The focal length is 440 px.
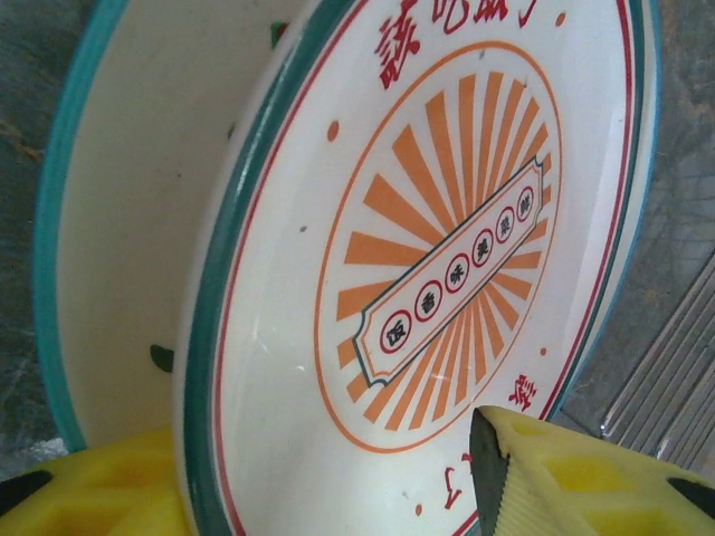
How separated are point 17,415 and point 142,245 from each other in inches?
1.73

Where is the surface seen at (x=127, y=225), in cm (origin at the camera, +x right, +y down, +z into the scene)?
(-3.9, -0.8, 7.7)

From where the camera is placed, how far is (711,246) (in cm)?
32.9

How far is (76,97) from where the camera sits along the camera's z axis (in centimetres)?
6.1

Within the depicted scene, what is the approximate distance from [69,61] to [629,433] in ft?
1.389

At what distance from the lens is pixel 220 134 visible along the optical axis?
3.25 inches

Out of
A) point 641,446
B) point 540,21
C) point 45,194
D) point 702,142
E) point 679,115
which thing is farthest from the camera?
point 641,446

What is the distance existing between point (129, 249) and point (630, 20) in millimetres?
150

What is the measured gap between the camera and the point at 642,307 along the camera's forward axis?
11.05 inches

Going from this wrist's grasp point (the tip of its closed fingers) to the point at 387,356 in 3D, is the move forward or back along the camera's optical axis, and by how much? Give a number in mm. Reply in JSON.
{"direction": "forward", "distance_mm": 22}

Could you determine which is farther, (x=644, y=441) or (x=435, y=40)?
(x=644, y=441)

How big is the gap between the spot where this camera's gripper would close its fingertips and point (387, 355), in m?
0.026

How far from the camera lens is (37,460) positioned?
9.0 centimetres

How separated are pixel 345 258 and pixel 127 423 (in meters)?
0.054

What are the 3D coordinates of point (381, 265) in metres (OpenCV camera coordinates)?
(0.007, -0.001, 0.103)

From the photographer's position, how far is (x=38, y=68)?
72mm

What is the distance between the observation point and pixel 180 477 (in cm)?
6.5

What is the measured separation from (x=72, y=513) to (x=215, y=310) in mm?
33

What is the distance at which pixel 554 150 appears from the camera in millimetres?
139

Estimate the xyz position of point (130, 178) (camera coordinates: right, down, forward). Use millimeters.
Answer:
(-38, -16, 75)

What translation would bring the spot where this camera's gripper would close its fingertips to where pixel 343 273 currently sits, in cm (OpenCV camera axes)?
(-0.3, -3.4, 0.1)

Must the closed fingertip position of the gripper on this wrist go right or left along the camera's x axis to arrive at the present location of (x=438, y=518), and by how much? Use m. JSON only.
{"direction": "right", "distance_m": 0.028}

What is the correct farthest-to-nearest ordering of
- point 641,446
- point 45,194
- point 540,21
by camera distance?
point 641,446
point 540,21
point 45,194

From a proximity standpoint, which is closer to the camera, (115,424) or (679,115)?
(115,424)

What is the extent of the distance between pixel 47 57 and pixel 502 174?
10.7 centimetres

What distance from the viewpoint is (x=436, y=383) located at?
134 mm

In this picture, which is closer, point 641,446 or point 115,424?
point 115,424
